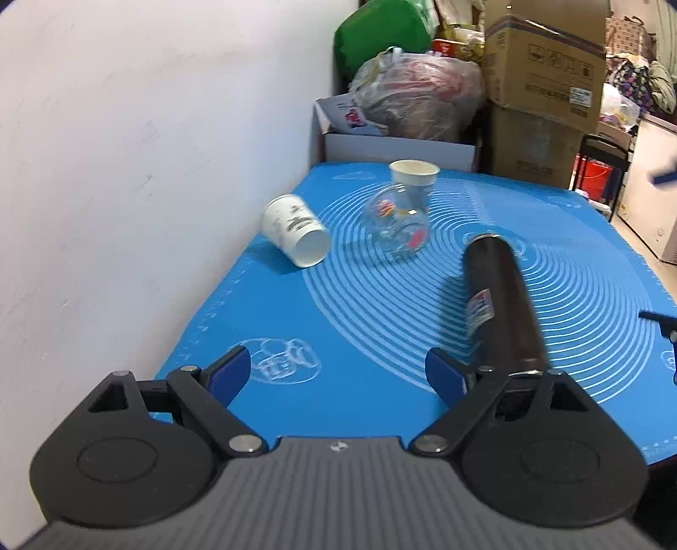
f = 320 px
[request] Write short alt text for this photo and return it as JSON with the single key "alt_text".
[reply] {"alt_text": "Gripper in front of a blue patterned surface with a few cups and a dark cylinder, with boxes and bags behind"}
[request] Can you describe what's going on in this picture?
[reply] A two-fingered gripper faces a blue surface printed with pale concentric circles, next to a plain white wall. A white cup on its side, a rounded clear container, a pale upright cup and a dark cylinder are on the surface. Cardboard boxes and stuffed plastic bags are piled up behind them.
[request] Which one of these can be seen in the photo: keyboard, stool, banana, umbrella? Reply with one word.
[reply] Stool
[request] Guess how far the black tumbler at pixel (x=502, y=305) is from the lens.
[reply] I'd say 23.6 cm.
